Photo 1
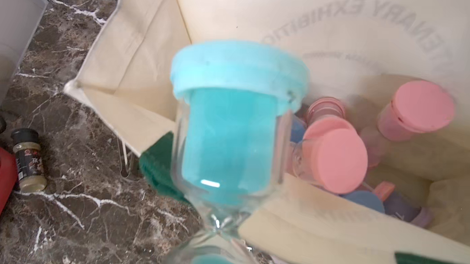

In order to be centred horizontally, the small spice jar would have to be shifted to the right.
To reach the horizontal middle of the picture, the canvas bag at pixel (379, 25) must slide left.
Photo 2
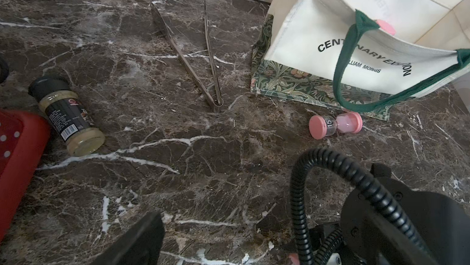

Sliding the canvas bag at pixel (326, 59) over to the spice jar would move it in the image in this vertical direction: down.
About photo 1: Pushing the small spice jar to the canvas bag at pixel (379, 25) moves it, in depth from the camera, closer
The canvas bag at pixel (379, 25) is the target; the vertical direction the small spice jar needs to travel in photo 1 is up.
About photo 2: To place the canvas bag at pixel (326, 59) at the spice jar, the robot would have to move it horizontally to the left in the image.
